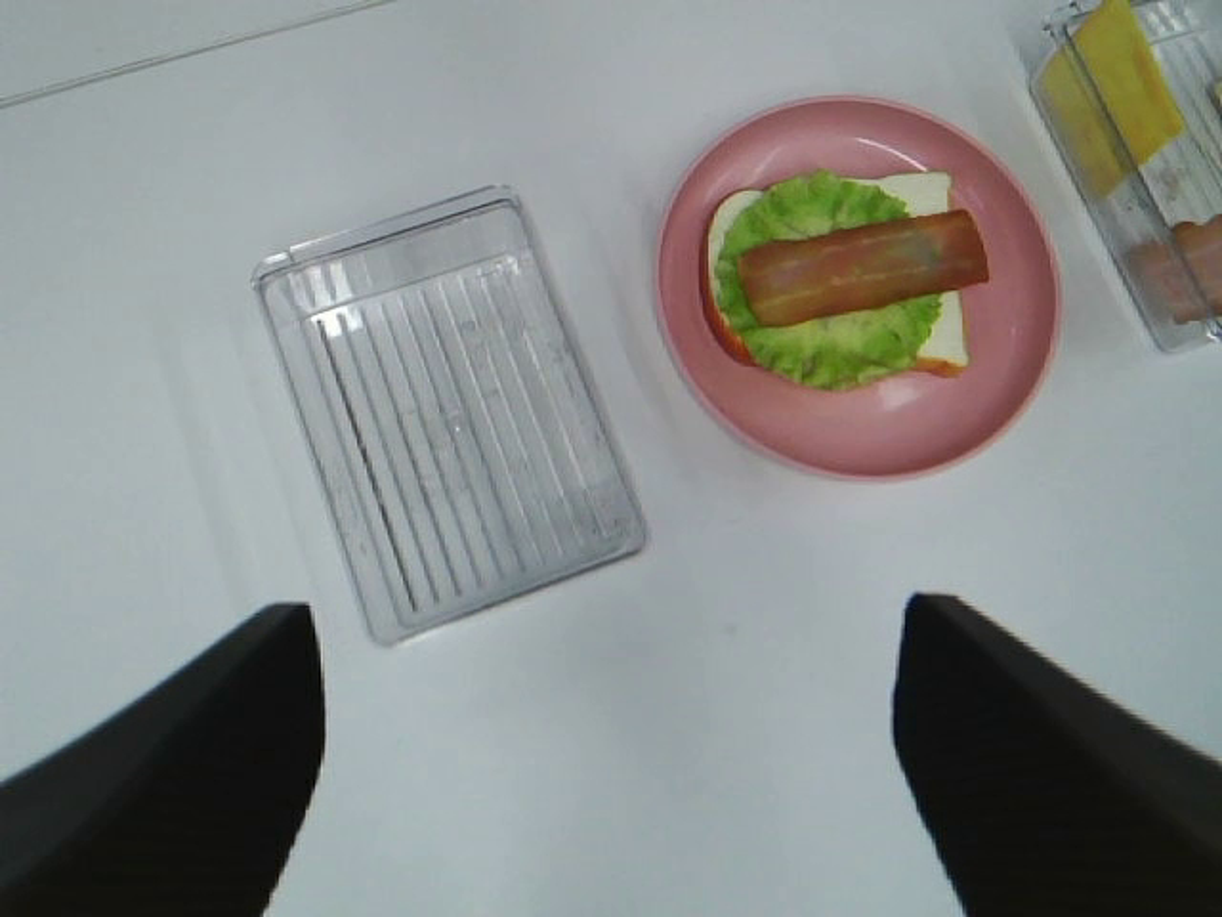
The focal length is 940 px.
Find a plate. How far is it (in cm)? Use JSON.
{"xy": [905, 425], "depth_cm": 48.8}
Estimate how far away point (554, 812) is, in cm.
44.1
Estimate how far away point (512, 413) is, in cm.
48.5
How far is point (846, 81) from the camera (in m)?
0.54
